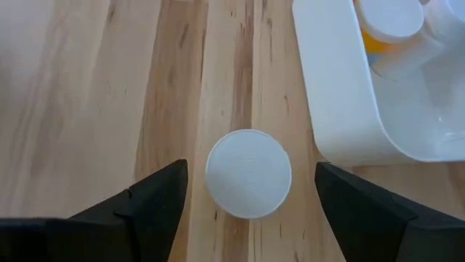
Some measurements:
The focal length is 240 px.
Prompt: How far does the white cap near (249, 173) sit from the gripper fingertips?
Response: That's about 1.7cm.

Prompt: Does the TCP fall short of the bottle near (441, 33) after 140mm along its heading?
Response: no

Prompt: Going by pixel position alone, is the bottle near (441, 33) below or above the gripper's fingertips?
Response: The bottle near (441, 33) appears above the gripper's fingertips in the 2D image.

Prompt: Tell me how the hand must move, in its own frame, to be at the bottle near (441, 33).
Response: You'd move 14.2cm to the right, 6.5cm up and 9.0cm forward.

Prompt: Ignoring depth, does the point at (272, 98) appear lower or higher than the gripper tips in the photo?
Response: The point at (272, 98) is higher in the photo.

